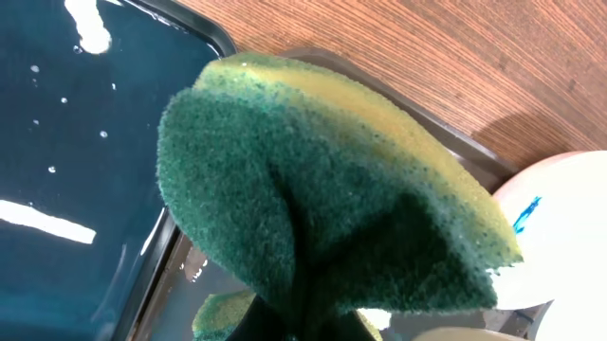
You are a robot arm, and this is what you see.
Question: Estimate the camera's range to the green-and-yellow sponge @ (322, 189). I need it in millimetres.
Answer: 67 millimetres

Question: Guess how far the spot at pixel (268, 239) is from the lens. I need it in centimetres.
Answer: 7 centimetres

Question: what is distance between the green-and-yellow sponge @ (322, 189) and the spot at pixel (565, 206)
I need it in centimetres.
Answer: 35 centimetres

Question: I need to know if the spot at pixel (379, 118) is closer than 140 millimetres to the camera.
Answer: yes

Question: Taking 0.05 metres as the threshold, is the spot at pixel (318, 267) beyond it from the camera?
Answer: yes

